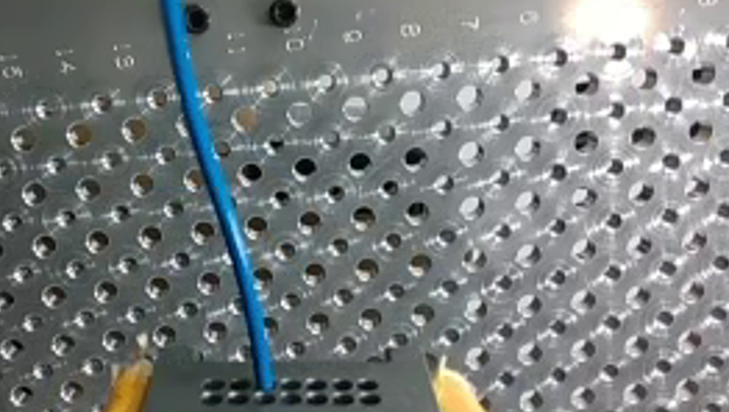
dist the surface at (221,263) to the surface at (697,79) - 7.2 inches
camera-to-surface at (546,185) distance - 12.4 inches
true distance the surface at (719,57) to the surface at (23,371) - 11.0 inches
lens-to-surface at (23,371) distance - 12.4 inches
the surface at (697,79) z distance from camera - 12.4 inches
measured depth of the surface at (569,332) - 13.0 inches
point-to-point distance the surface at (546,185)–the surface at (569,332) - 2.3 inches
